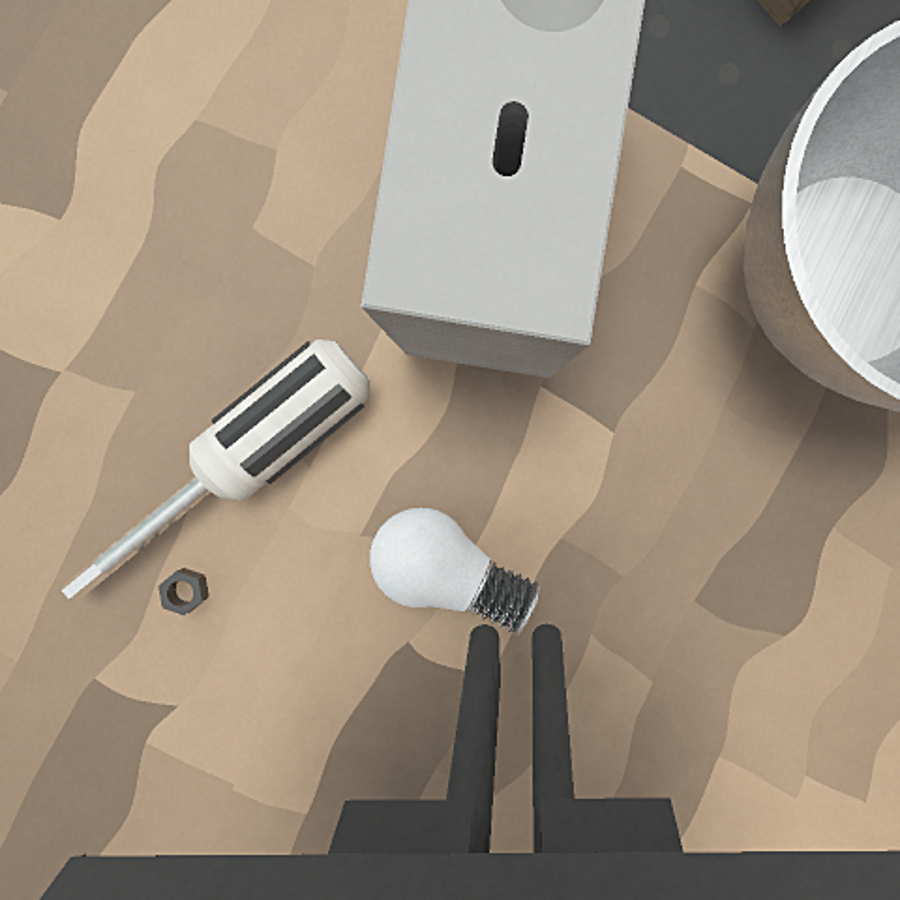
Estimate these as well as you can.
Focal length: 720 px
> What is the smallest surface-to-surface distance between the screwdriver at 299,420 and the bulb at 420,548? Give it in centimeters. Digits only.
2.4
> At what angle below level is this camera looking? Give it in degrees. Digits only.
87
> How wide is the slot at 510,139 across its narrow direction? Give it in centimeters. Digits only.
0.5
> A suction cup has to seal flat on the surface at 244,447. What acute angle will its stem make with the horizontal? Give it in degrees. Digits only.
83
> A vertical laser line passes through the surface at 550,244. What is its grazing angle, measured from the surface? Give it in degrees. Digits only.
90
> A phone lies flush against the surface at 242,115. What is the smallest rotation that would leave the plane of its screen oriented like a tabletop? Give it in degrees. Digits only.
0
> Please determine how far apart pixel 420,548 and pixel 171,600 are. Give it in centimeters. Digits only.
6.7
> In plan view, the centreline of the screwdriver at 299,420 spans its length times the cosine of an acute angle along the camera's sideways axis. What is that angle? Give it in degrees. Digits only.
40
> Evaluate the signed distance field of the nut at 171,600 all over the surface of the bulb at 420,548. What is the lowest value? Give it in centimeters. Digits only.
4.3
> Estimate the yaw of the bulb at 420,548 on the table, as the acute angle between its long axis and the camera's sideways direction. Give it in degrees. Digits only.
26
